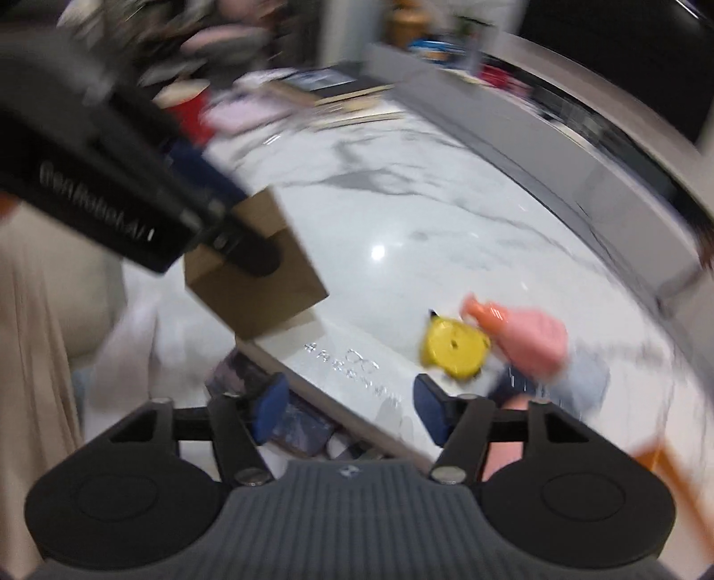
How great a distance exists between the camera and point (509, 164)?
1532 mm

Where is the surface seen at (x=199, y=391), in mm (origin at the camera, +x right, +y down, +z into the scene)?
(-110, 66, 219)

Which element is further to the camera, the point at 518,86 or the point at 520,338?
the point at 518,86

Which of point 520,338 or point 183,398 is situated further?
point 520,338

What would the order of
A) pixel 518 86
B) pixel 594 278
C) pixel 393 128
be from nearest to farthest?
pixel 594 278, pixel 393 128, pixel 518 86

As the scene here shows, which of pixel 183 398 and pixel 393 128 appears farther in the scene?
pixel 393 128

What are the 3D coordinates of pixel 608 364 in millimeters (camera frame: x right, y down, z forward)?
(285, 71, 286)

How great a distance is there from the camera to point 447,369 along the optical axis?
24.0cm

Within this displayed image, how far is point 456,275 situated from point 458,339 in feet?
0.317

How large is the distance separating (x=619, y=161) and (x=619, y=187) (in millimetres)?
257

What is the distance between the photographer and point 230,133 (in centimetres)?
46.0

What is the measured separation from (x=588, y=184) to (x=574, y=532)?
173.4 centimetres

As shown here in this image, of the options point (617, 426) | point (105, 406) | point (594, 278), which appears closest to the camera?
point (105, 406)

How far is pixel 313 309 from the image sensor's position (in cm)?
20.9

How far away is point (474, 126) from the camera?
1.660 metres

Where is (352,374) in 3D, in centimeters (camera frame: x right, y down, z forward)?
(0.1, 4.2, 18.7)

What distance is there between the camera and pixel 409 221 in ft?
1.221

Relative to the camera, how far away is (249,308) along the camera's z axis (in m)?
0.171

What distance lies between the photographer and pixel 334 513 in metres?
0.044

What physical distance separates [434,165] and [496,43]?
185.0cm

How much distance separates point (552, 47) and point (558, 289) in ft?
5.766

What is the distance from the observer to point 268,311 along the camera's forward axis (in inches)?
7.00

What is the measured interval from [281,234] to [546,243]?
40.0cm
